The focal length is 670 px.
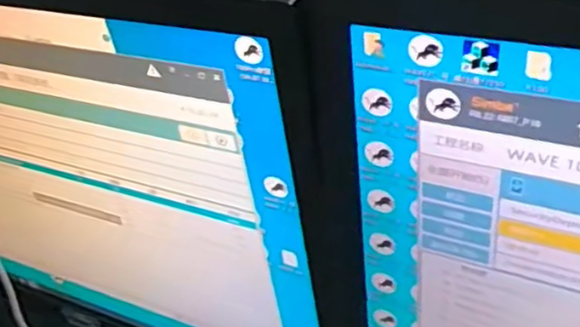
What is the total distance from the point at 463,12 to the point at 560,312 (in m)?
0.14

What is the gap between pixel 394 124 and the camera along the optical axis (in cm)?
27.5

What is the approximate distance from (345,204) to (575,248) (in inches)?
3.91

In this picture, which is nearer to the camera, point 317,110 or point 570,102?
point 570,102

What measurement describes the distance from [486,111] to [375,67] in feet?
0.15

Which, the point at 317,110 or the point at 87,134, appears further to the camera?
the point at 87,134

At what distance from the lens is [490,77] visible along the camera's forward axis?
242mm

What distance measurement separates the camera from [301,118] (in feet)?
0.96

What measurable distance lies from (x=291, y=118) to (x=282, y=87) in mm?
17

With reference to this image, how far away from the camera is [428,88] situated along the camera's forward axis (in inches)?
10.14

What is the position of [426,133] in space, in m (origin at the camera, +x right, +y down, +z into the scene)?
(0.055, -0.012, 0.270)

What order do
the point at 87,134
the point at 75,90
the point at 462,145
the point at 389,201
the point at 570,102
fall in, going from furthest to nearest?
the point at 87,134, the point at 75,90, the point at 389,201, the point at 462,145, the point at 570,102

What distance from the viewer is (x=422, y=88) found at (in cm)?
25.9

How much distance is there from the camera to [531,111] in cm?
24.3

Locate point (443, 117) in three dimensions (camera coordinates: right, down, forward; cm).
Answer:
(6.0, -1.8, 26.2)

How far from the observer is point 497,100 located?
247 millimetres

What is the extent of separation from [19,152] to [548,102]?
0.33 meters

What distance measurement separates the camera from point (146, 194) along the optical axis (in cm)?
38.8

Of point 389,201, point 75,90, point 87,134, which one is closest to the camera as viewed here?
point 389,201

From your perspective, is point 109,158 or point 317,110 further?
point 109,158

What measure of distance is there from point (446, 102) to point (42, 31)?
8.94 inches

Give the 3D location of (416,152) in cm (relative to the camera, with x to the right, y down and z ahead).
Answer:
(5.2, -0.5, 27.8)

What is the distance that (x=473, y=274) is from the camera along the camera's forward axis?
0.995 ft
